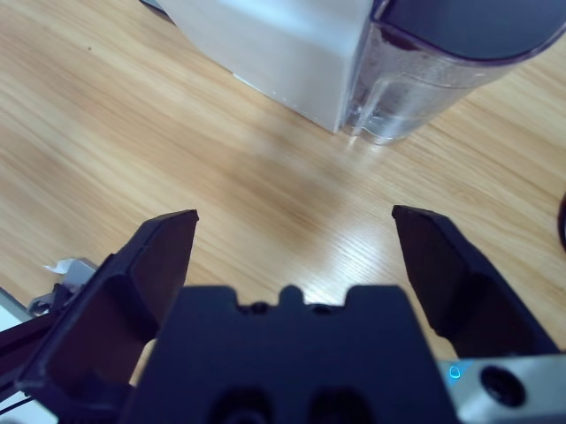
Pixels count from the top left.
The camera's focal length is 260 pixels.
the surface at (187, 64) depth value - 28.3 cm
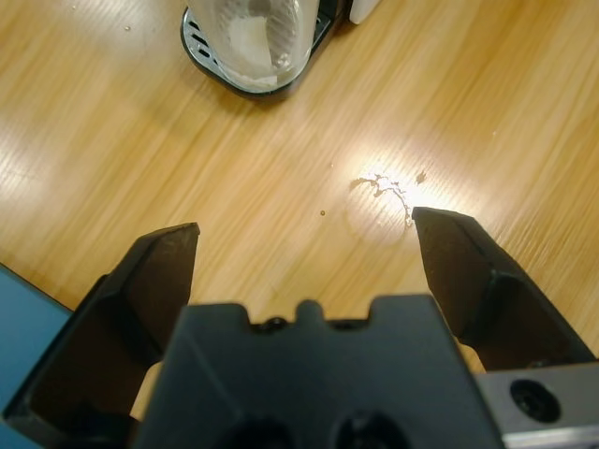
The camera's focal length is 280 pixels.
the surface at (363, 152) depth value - 20.9 cm
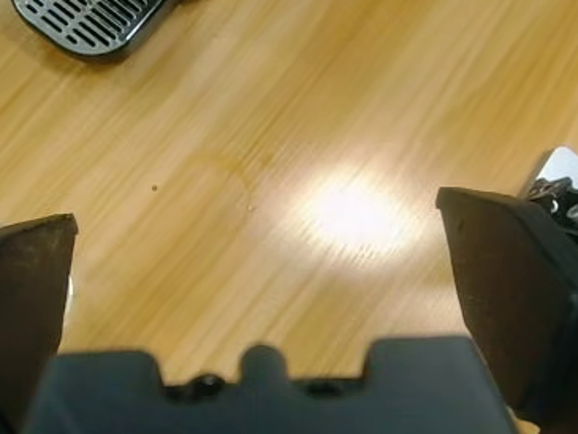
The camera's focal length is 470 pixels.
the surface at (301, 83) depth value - 34.7 cm
